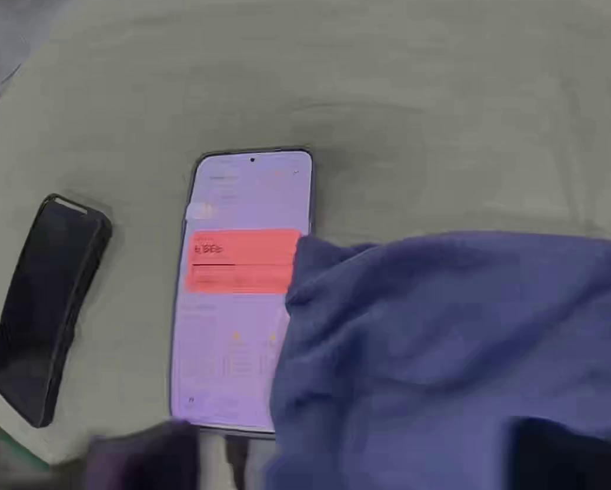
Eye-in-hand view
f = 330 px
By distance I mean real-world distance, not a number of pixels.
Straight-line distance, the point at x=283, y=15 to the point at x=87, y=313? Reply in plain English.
My estimate is 28.3 cm.
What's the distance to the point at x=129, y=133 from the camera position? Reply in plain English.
It's roughly 23.6 cm from the lens.
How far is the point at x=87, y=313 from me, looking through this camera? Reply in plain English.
Approximately 19.2 cm.
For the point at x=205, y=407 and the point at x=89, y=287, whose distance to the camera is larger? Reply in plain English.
That's the point at x=89, y=287.
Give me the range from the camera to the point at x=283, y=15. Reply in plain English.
The depth is 25.8 cm.
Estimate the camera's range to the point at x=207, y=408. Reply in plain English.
15.6 cm, roughly.
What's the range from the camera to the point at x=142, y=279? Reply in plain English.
I'd say 19.4 cm.
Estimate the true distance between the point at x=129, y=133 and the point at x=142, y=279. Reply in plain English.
It's about 12.2 cm.
